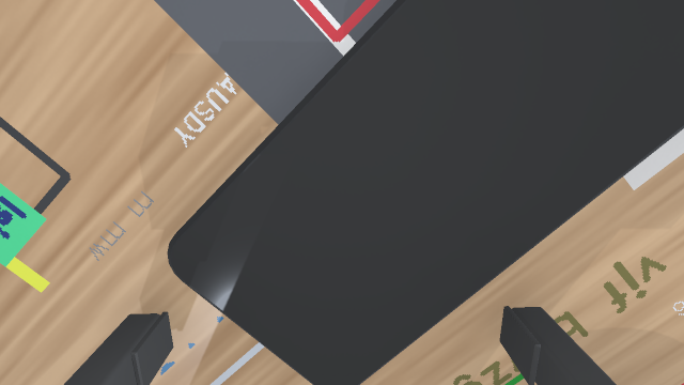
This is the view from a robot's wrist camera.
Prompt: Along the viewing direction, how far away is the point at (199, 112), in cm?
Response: 9

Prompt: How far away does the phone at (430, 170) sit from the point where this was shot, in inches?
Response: 3

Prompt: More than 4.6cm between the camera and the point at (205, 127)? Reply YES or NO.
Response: YES

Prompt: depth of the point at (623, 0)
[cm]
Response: 8

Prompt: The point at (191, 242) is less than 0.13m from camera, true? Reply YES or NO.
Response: YES

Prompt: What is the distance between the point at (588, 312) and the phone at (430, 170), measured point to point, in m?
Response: 0.07

